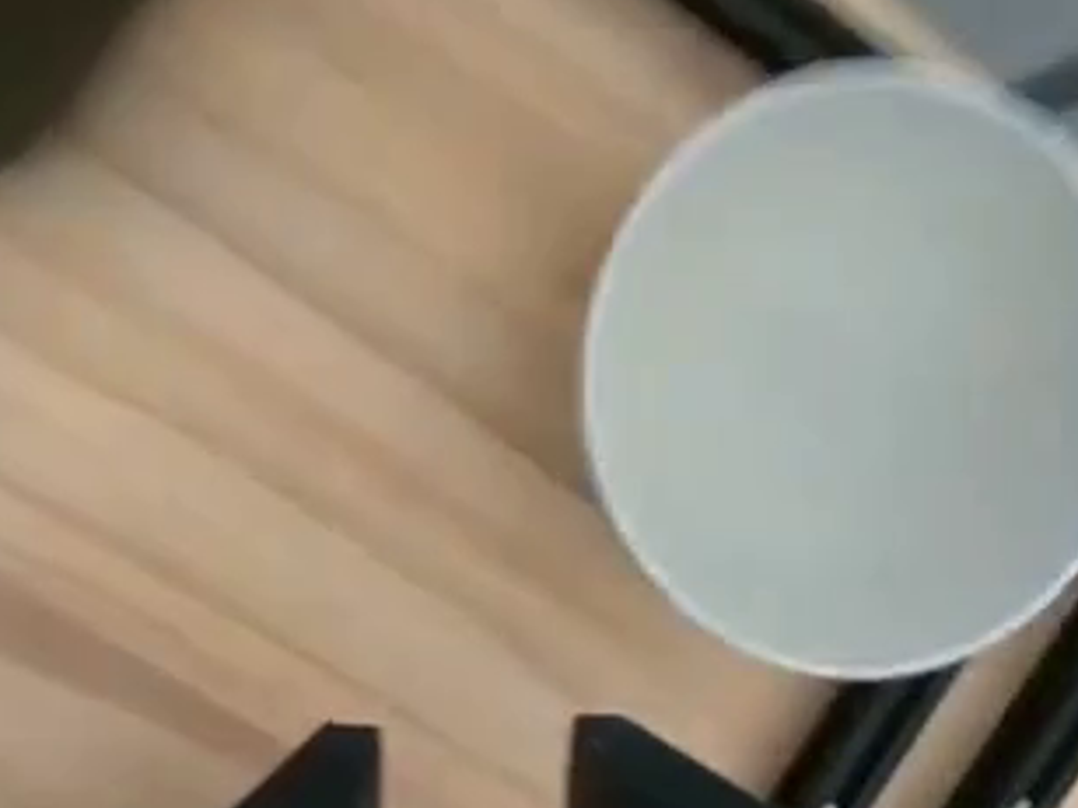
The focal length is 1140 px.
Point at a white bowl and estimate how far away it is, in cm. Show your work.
Pixel: (890, 529)
Edges: (871, 64), (871, 676)
Apparent span = 676 − 64 = 612 px
Real span ≈ 15.3 cm
Depth = focal length × real span / apparent span = 1140 × 15.3 / 612 = 28.5 cm
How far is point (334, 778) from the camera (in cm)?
8.8
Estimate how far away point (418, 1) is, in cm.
32.8
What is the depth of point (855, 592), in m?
0.301
